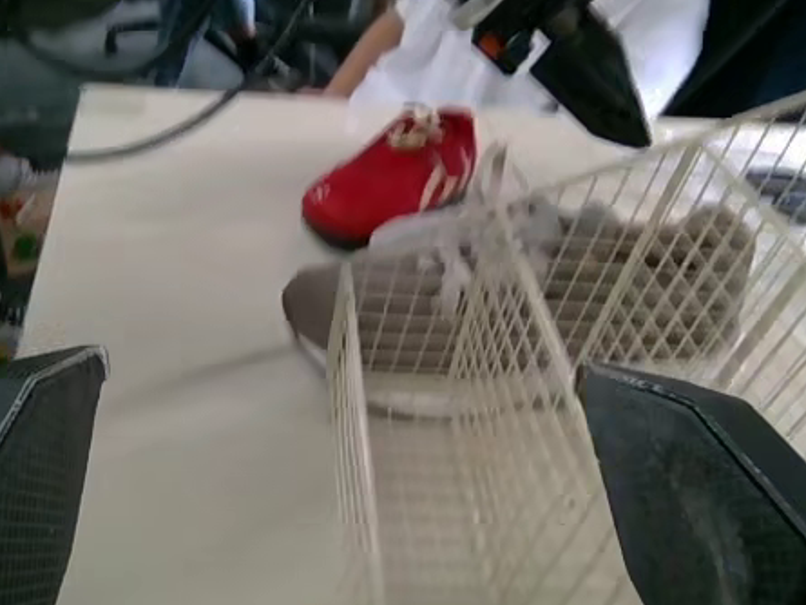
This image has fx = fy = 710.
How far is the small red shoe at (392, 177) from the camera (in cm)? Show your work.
True size ≈ 6.3 cm
Endpoints: (374, 139), (410, 213)
Size in pixels = √((410 − 374)² + (213 − 139)²) = 82 px
Depth = focal length × true size / size in pixels = 710 × 6.3 / 82 = 54.5 cm
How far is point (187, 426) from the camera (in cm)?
37.0
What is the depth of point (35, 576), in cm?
7.4
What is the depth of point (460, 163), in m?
0.524
